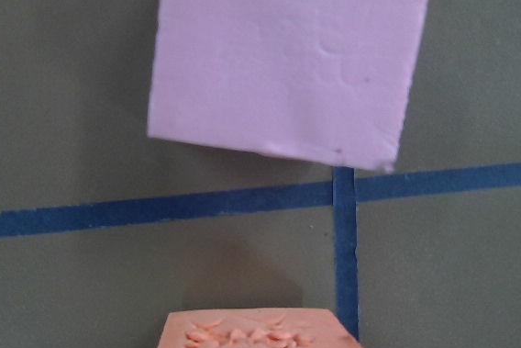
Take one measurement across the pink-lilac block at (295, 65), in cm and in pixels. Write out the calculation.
True span ~ 6.3 cm
Edges: (155, 51), (412, 78)
Span in pixels = sqrt((412 - 155)**2 + (78 - 51)**2) = 258 px
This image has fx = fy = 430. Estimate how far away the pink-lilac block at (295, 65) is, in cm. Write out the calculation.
Distance = focal length * true span / span in pixels = 430 * 6.3 / 258 = 10.5 cm
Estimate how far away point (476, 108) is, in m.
0.170
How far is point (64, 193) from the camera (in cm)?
15.8
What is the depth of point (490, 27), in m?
0.165
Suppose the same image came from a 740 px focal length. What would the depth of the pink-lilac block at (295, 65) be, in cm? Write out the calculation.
Distance = focal length * true span / span in pixels = 740 * 6.3 / 258 = 18.1 cm
